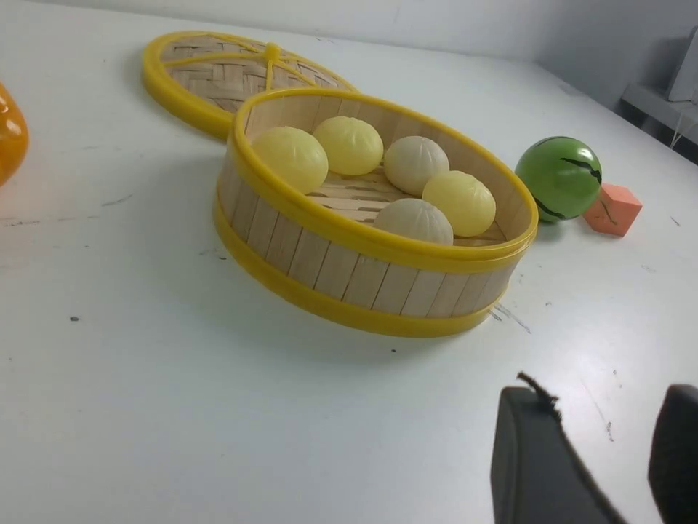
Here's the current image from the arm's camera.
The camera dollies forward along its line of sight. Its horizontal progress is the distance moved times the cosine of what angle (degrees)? Around 32 degrees
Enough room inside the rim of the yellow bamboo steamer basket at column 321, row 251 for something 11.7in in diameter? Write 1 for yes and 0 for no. 0
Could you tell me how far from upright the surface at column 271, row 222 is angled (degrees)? Around 2 degrees
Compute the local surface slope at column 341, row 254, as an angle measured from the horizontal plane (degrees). Around 87 degrees
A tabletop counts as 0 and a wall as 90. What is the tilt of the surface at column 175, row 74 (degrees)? Around 11 degrees
